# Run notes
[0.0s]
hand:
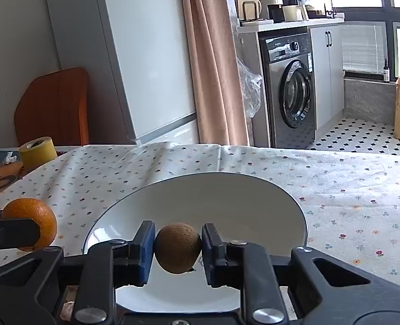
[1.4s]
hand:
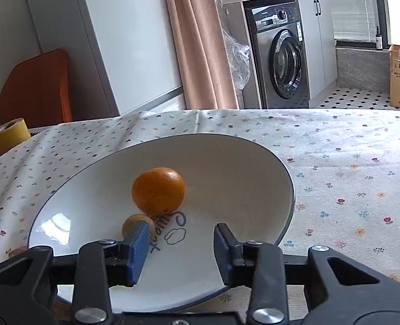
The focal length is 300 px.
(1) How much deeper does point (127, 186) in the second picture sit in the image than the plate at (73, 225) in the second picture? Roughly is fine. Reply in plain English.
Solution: Subtracting the depth of the plate at (73, 225) in the second picture from that of point (127, 186) in the second picture gives 5cm.
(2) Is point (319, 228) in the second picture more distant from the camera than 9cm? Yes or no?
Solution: yes
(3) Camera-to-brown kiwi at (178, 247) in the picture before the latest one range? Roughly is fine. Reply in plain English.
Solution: Measured from the camera, the brown kiwi at (178, 247) in the picture before the latest one is 12cm away.
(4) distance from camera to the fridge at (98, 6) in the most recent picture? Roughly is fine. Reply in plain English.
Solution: The fridge at (98, 6) in the most recent picture sits 88cm from the camera.
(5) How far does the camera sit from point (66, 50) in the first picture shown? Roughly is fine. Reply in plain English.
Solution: The estimated depth of point (66, 50) in the first picture shown from the camera is 122cm.
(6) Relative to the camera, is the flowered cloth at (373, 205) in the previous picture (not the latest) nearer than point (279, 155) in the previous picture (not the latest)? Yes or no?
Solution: yes
